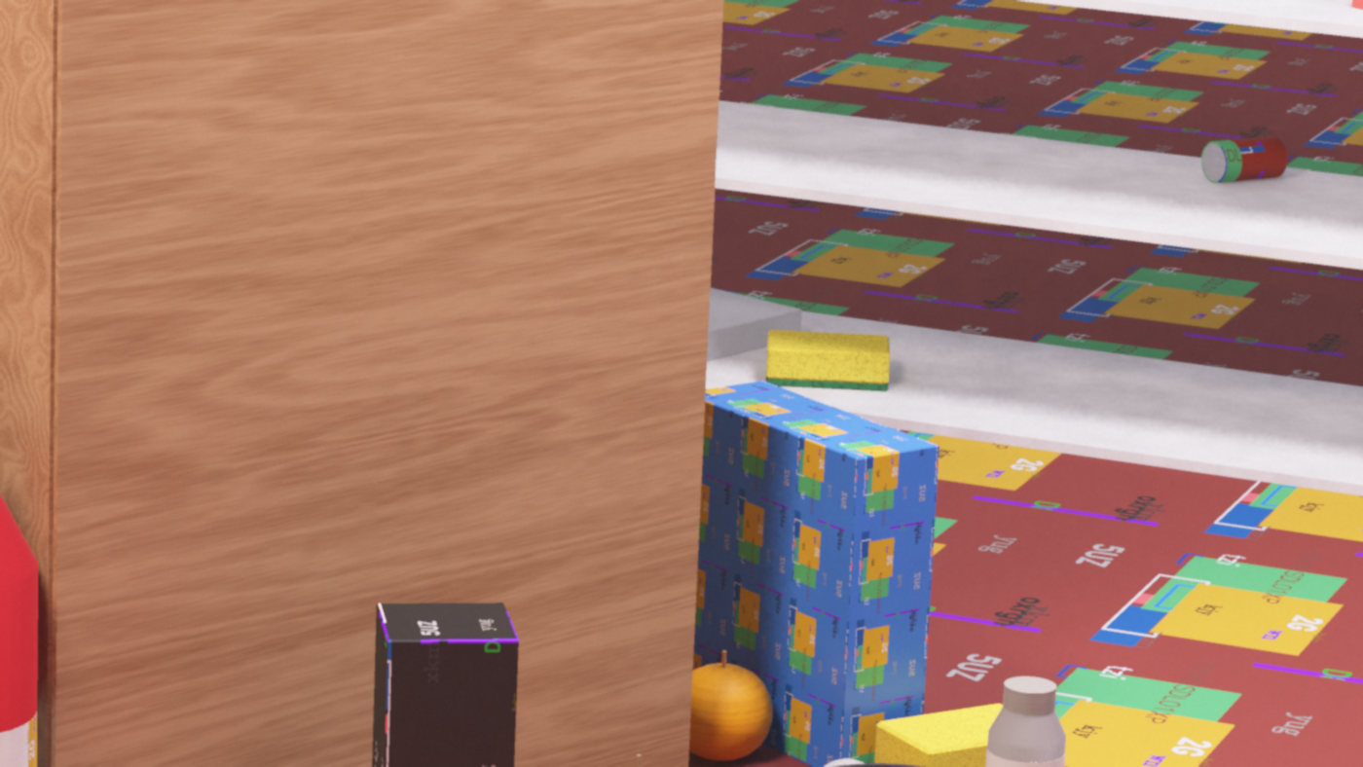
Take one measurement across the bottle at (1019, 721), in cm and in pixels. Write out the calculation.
Physical size ≈ 3.8 cm
Edges: (993, 721), (1059, 721)
Apparent size = 1059 - 993 = 66 px
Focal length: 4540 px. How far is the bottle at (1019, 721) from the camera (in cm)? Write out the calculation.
Distance = focal length * physical size / apparent size = 4540 * 3.8 / 66 = 261.4 cm
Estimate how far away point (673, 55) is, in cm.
255.5
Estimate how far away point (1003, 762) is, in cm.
259.9
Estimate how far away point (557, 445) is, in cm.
255.2
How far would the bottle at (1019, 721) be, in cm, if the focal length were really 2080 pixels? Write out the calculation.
Distance = focal length * physical size / apparent size = 2080 * 3.8 / 66 = 119.8 cm
